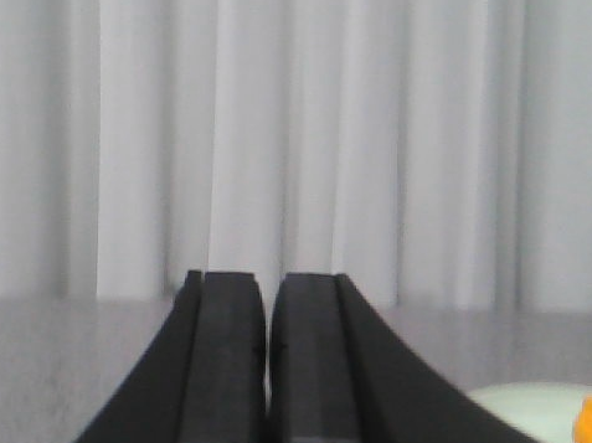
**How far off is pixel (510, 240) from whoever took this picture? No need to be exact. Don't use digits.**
twenty-nine inches

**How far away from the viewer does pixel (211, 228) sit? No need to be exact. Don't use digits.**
twenty-nine inches

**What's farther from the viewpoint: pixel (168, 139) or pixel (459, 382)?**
pixel (168, 139)

